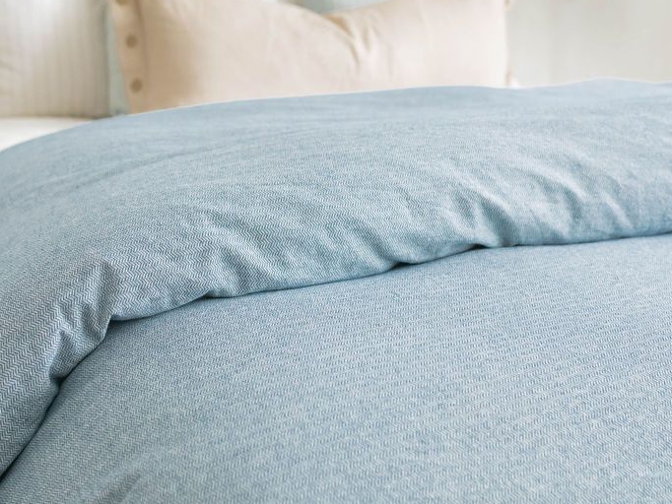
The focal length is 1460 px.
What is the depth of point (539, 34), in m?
4.300
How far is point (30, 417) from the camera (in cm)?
190.0
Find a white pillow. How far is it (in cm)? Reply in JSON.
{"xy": [29, 18], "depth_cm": 337.3}
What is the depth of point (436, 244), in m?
2.029
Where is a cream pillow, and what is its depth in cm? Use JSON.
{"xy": [297, 41], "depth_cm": 318.2}
